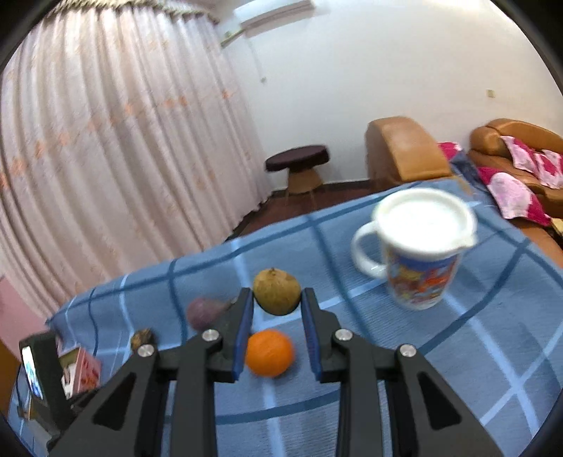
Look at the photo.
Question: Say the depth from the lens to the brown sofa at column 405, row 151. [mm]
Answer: 836 millimetres

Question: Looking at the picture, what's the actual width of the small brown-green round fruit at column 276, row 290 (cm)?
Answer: 2.7 centimetres

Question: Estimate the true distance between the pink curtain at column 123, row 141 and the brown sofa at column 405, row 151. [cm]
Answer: 154.7 centimetres

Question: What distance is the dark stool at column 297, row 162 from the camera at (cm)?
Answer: 175.8 centimetres

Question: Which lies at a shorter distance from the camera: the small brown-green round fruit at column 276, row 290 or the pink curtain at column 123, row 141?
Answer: The small brown-green round fruit

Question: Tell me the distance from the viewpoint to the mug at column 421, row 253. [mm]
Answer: 133 millimetres

